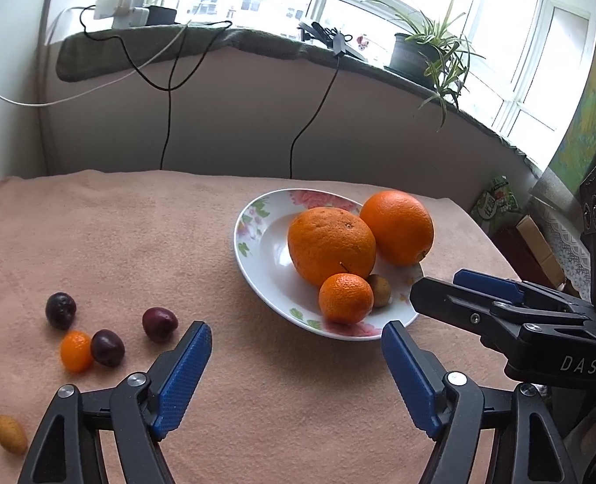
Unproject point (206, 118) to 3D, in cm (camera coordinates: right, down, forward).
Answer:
(-15.0, -20.4, 39.3)

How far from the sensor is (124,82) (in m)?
0.31

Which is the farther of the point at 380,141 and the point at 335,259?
the point at 380,141

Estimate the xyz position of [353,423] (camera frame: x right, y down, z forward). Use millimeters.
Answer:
(36, 118, 145)

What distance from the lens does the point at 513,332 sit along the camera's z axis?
7.2cm

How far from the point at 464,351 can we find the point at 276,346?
18.4cm

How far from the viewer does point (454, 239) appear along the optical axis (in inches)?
14.80

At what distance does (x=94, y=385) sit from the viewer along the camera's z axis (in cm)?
11.5

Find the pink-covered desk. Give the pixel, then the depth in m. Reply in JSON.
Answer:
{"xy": [127, 233], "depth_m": 0.215}

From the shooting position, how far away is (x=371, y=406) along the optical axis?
0.511ft

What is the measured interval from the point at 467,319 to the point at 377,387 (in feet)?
0.33

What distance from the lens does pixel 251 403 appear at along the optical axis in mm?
143

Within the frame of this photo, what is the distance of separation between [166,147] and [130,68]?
15.8cm

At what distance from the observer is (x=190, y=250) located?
0.733ft

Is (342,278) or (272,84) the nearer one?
(342,278)

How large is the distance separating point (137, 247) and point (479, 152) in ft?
2.71

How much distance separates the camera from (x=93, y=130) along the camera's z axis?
335mm

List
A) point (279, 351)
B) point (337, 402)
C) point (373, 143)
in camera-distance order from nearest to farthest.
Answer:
point (337, 402)
point (279, 351)
point (373, 143)
